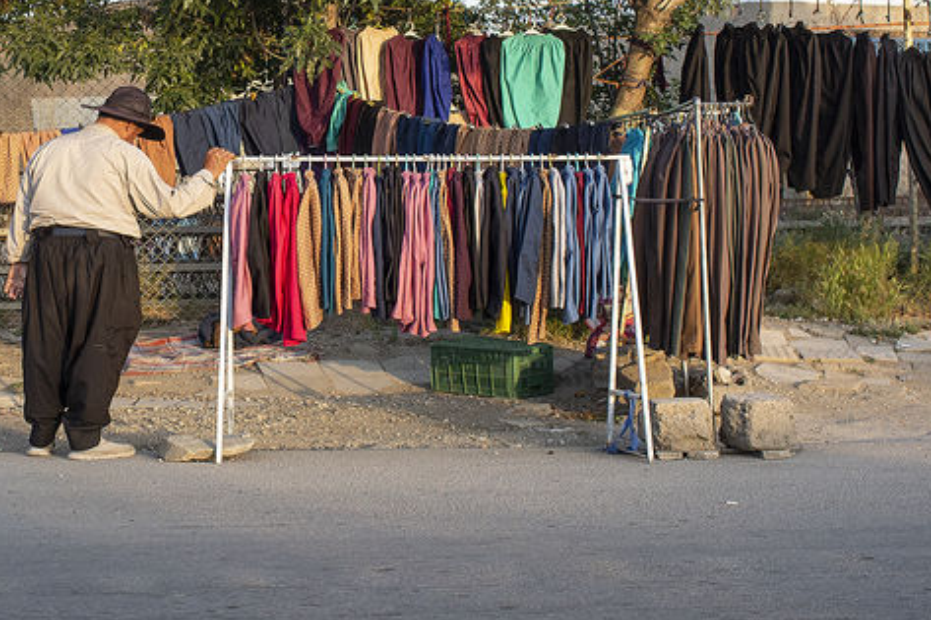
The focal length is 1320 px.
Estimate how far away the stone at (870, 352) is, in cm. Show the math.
Edge pixels: (850, 344), (898, 357)
Actual span ~ 40.6 cm
Span in the image = sqrt((898 - 850)**2 + (357 - 344)**2) = 50 px
Distance = focal length * actual span / span in the image = 1320 * 40.6 / 50 = 1071.8 cm
